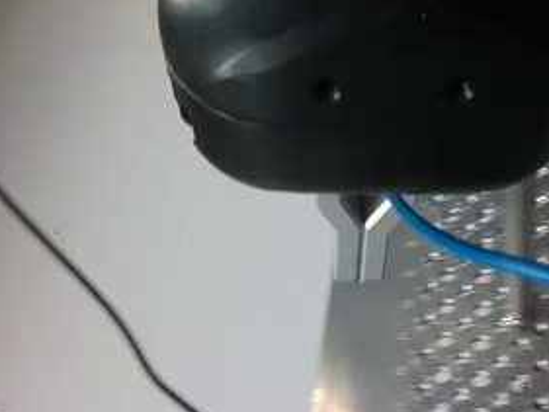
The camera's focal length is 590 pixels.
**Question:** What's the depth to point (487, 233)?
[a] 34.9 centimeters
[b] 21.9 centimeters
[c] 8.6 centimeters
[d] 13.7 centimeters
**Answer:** [a]

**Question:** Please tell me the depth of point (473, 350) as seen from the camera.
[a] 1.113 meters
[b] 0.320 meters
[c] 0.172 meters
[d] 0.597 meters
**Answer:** [b]

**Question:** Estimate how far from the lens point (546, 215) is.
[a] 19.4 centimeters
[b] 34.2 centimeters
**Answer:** [b]

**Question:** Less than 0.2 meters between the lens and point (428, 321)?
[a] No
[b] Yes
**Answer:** [a]

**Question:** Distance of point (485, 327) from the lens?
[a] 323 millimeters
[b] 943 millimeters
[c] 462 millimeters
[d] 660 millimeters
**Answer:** [a]

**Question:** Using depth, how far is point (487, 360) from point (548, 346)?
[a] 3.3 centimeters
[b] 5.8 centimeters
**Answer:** [a]

